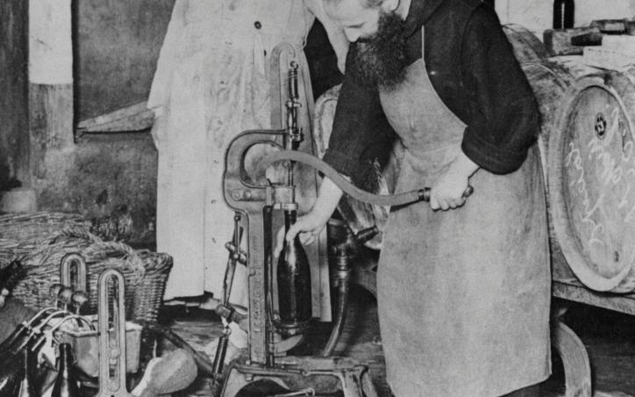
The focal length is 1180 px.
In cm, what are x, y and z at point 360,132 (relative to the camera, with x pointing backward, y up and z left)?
(-429, 24, -16)

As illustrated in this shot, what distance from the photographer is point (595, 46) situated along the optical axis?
551 centimetres

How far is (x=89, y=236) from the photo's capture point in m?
6.42

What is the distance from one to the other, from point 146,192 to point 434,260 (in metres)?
4.74

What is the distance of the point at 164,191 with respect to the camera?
6.35 m

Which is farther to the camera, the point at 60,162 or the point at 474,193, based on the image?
the point at 60,162

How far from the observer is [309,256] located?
5.87m

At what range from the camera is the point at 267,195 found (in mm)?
4233

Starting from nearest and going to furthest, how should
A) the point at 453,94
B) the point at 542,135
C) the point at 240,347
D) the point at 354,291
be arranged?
the point at 453,94 < the point at 542,135 < the point at 240,347 < the point at 354,291

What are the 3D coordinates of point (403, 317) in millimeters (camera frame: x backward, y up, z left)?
(-4167, -415, -297)

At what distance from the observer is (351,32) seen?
3.99 meters

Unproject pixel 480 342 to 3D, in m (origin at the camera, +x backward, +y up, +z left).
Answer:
(-4.07, -0.49, -0.55)

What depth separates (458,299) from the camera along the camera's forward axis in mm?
4055

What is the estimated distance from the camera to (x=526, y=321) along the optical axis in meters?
4.15

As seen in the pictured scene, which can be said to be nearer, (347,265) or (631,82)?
(631,82)

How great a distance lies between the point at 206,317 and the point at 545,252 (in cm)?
318

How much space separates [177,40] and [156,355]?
5.84ft

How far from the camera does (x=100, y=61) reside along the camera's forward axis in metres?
8.72

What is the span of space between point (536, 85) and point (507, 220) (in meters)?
1.11

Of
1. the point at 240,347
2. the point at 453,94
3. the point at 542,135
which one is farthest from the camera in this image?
the point at 240,347

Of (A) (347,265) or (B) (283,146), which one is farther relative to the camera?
(A) (347,265)

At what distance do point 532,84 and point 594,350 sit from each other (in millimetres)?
1913

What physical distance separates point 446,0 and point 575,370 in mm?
1915
